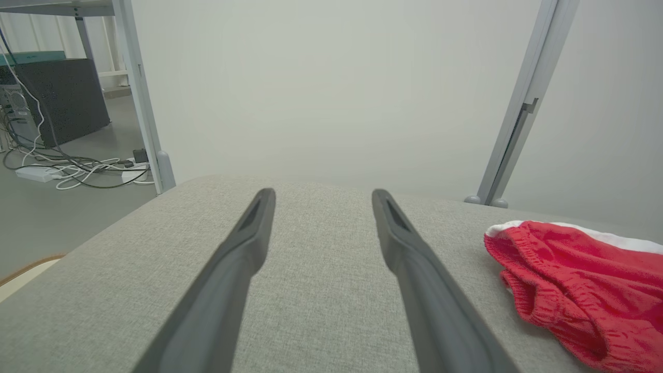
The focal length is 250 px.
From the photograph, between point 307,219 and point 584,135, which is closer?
point 307,219

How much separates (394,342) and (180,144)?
0.84 m

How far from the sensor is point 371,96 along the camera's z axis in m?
0.62

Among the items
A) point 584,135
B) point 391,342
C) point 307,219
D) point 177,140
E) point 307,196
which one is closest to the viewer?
point 391,342

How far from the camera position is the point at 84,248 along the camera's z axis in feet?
0.91

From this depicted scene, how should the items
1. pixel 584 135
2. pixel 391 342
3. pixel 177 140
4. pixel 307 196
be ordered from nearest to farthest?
pixel 391 342 < pixel 307 196 < pixel 584 135 < pixel 177 140

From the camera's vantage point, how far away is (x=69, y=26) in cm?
206.3

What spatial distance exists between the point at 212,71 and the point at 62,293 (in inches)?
23.95

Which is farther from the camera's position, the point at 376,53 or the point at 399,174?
the point at 399,174

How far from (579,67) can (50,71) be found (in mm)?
2193

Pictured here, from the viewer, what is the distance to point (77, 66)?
142.0 cm

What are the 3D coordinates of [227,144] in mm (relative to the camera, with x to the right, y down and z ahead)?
(-313, -105, 763)

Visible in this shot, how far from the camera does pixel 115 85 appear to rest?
2705 millimetres

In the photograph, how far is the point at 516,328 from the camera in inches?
7.92

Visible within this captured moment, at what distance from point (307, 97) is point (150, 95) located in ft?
1.60

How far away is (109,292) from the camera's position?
8.61 inches

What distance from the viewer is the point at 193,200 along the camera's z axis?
0.37 meters

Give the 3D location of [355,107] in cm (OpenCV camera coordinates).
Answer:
(6.1, -18.0, 64.0)

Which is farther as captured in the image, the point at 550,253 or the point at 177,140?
the point at 177,140

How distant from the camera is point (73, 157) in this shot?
4.103 ft

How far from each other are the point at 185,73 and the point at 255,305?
27.88 inches

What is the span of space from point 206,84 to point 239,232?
2.429ft

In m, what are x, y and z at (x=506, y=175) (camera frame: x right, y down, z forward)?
(0.449, -0.009, 0.641)
